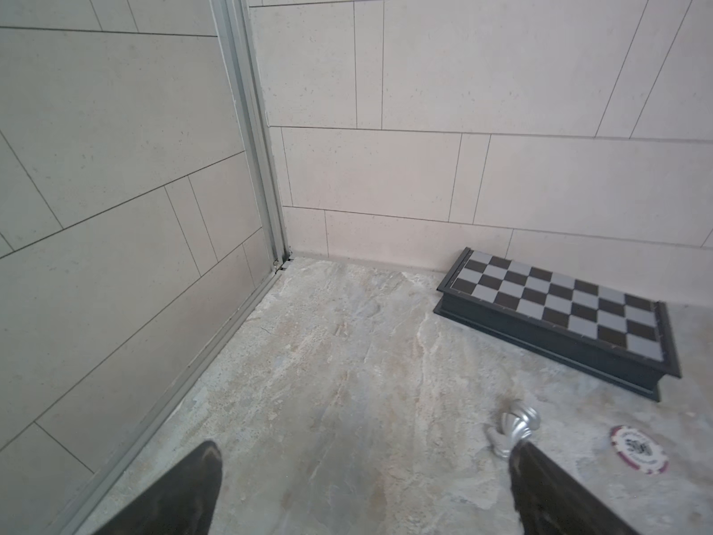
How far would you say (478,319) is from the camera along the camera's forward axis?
38.2 centimetres

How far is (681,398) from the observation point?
0.976ft

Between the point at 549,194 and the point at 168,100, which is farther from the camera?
the point at 549,194

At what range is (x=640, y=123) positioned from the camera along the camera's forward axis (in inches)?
13.94

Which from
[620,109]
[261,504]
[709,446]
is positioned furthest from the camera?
[620,109]

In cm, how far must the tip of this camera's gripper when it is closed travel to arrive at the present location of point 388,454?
20.5

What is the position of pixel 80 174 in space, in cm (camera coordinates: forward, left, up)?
(28.1, 25.0, 7.8)

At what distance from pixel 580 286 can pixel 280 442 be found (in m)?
0.407

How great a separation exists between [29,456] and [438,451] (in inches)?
14.13

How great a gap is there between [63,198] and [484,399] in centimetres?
43.5

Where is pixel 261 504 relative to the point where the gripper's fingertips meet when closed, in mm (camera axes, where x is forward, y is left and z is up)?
(146, 79, -126)

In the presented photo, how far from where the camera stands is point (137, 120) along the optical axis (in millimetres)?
326

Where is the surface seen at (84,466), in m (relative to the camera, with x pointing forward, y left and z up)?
(0.294, 0.272, -0.186)

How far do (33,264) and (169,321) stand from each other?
147 mm

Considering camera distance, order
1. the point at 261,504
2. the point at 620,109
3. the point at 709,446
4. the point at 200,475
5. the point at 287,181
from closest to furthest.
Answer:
1. the point at 200,475
2. the point at 261,504
3. the point at 709,446
4. the point at 620,109
5. the point at 287,181

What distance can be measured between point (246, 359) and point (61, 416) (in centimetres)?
16.6

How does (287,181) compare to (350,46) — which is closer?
(350,46)

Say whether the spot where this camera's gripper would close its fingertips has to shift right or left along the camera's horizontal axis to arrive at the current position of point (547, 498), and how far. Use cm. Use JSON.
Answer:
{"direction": "right", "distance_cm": 4.5}

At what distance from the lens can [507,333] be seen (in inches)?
14.42

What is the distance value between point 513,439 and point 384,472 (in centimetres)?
11.9

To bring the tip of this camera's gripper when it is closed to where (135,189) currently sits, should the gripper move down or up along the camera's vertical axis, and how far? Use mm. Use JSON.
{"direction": "up", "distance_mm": 133}

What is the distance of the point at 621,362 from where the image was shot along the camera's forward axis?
30.3 cm

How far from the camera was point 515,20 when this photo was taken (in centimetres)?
34.4

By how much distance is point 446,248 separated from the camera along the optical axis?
0.497m

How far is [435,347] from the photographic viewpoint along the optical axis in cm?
36.3

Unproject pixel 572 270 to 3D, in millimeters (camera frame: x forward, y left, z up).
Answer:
(457, -338, -7)

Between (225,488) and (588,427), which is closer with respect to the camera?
(225,488)
